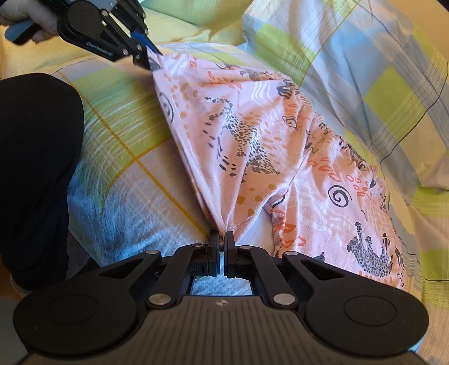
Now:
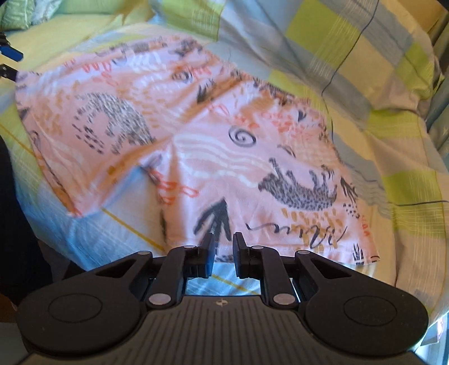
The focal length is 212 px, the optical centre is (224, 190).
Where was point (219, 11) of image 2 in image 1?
[311, 59]
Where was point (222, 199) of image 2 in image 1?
[322, 254]
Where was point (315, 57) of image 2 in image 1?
[384, 127]
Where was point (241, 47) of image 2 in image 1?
[322, 100]
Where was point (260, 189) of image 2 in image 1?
[348, 251]
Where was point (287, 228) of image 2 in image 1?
hidden
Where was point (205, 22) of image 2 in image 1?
[294, 64]
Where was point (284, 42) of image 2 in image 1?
[361, 106]
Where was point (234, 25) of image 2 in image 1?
[321, 77]
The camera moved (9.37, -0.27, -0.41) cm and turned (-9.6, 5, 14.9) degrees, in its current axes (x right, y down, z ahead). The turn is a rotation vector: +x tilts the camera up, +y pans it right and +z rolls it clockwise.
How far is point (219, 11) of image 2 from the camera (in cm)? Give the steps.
Match in image 1: (311, 59)
Lens distortion: too large to triangulate
Depth by eye: about 37.4 cm
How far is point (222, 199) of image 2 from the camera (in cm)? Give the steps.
Match in image 1: (322, 254)
Lens distortion: too large to triangulate
Depth by eye: about 20.9 cm
